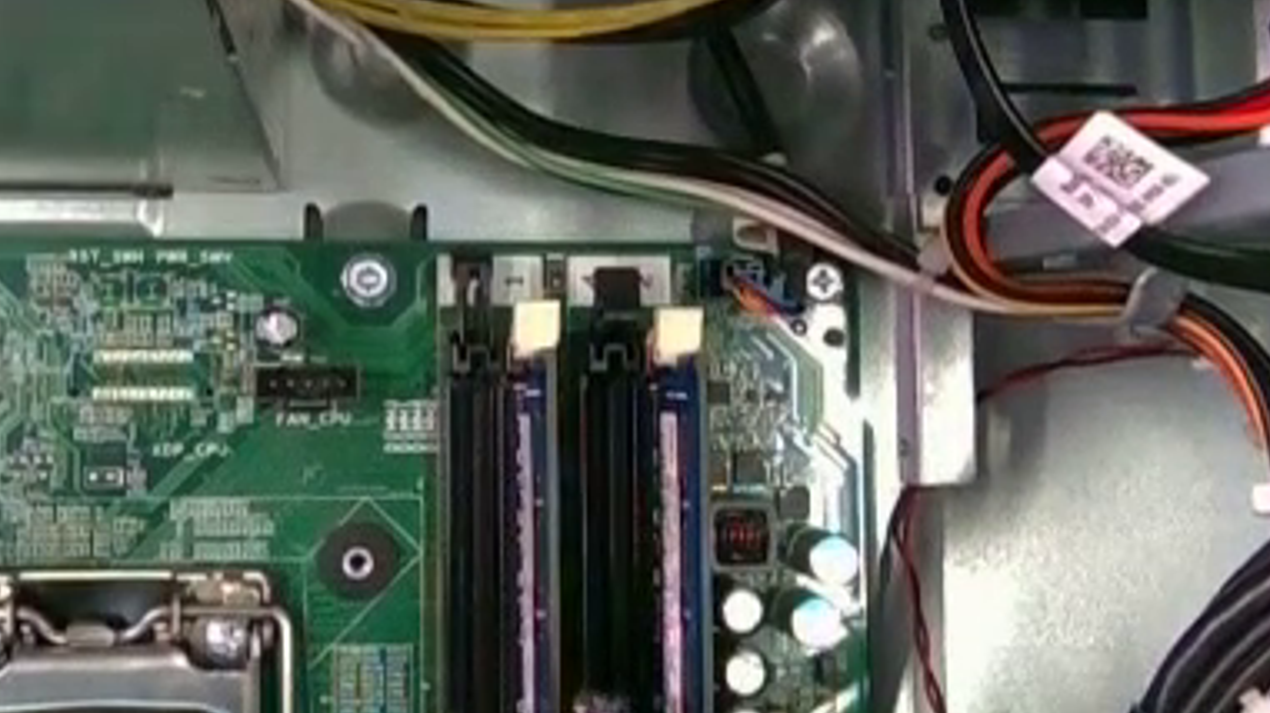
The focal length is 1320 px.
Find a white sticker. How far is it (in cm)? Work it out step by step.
Position in the image: (1115, 181)
Edge pixels: (1075, 134), (1159, 219)
Size in pixels = sqrt((1159 - 1075)^2 + (219 - 134)^2) = 120 px
Actual size: about 1.4 cm
Depth = focal length * actual size / size in pixels = 1320 * 1.4 / 120 = 15.4 cm
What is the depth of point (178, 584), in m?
0.198
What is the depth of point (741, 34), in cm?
22.7
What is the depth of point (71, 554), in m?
0.199
